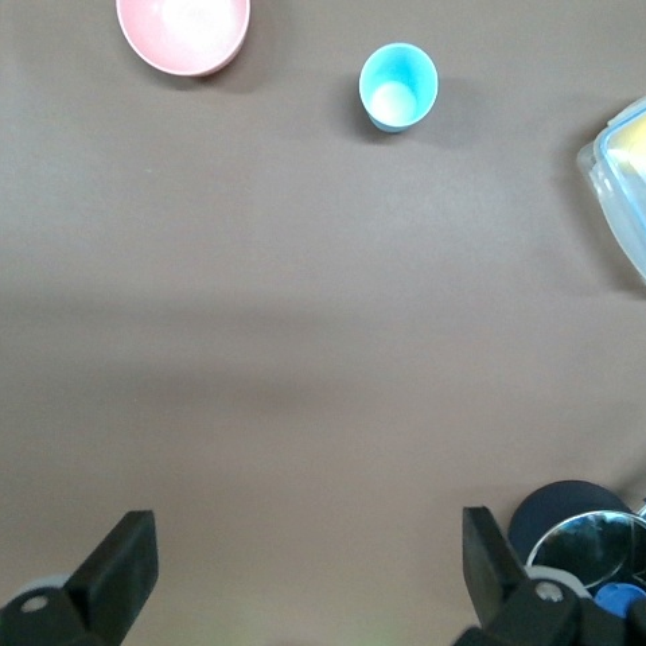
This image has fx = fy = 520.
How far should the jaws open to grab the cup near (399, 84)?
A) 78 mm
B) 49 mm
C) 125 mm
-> A)
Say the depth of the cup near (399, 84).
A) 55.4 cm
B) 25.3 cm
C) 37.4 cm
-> A)
